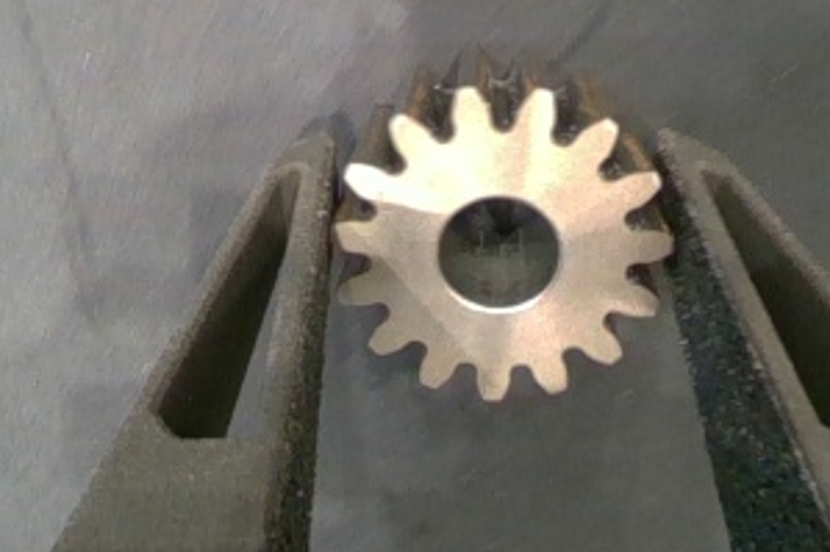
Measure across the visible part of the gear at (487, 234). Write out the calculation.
True size: about 3.8 cm
Edges: (344, 208), (648, 263)
Apparent size = sqrt((648 - 344)^2 + (263 - 208)^2) = 309 px
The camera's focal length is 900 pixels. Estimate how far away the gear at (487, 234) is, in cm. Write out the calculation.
Distance from the camera = focal length * true size / apparent size = 900 * 3.8 / 309 = 11.1 cm
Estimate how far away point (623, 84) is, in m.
0.125
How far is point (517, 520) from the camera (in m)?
0.156
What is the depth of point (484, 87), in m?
0.110
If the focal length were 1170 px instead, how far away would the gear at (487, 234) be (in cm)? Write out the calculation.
Distance from the camera = focal length * true size / apparent size = 1170 * 3.8 / 309 = 14.4 cm
